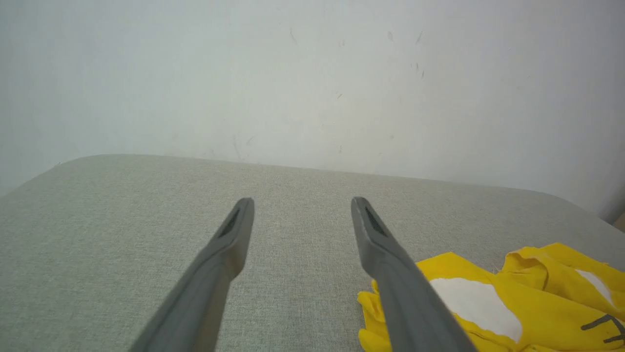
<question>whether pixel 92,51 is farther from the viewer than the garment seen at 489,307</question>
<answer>yes</answer>
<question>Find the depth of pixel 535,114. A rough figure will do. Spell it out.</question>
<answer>sixty-one centimetres</answer>
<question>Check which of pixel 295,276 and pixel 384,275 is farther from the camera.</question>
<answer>pixel 295,276</answer>
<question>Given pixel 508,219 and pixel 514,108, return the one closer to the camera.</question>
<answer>pixel 508,219</answer>
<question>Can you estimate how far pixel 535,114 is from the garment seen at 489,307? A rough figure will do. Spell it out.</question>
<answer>sixty-seven centimetres</answer>
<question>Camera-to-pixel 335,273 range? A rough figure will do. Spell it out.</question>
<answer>twenty-four centimetres</answer>
